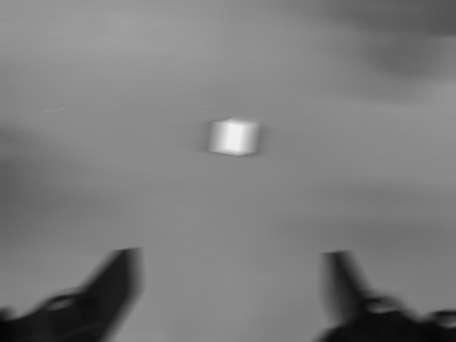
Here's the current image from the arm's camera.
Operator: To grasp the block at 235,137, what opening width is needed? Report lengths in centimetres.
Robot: 5.2cm
